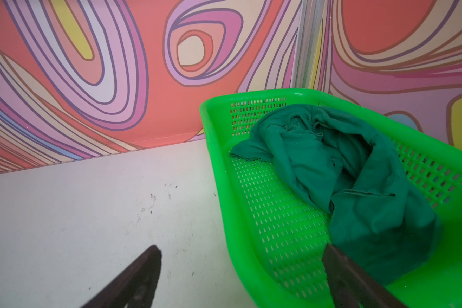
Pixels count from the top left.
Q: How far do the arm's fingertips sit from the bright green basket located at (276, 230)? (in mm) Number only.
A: 142
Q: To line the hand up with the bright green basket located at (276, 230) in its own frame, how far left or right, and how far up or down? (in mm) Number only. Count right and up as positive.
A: 49, -92
